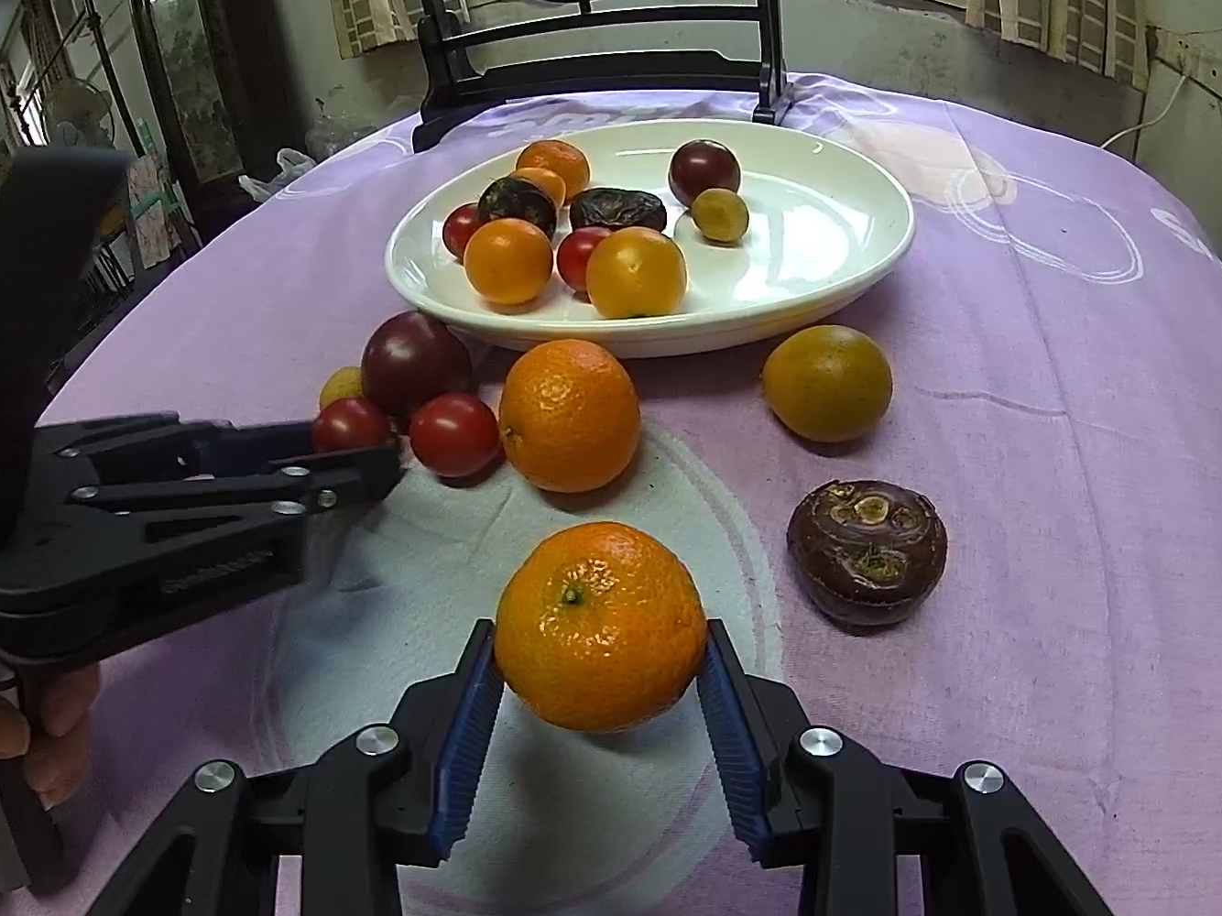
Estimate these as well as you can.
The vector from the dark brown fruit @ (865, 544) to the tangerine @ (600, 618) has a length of 6.8 cm.
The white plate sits 24.8 cm from the camera.
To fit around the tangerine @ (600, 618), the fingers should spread 4.1 cm.
